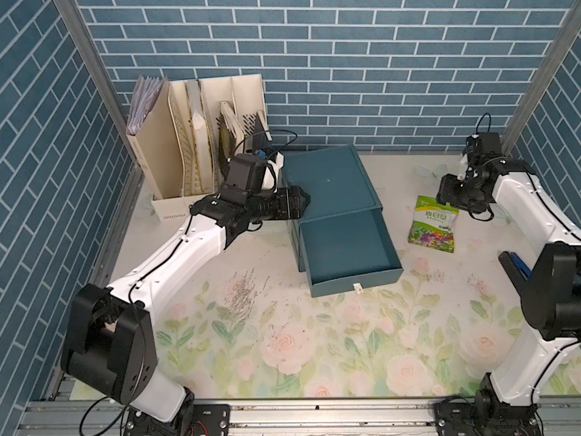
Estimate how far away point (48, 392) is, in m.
0.838
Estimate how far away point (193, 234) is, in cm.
55.9
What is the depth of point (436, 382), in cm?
81.1
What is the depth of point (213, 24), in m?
0.950
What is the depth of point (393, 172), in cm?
122.8
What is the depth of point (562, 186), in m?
0.990
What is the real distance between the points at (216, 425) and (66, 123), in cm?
75.1
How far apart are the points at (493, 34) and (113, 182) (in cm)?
113.2
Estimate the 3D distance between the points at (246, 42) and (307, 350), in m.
0.766
